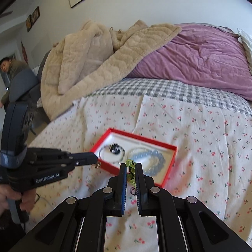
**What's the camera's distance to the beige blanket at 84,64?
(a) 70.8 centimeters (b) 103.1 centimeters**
a

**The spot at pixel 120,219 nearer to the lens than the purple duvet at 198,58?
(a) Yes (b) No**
a

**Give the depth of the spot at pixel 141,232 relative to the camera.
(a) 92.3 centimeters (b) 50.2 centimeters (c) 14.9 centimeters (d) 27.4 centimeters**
c

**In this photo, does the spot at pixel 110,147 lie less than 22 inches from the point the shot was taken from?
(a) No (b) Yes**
b

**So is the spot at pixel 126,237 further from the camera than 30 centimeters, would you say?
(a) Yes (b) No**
b

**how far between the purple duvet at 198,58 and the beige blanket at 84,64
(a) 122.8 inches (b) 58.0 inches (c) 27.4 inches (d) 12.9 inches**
c

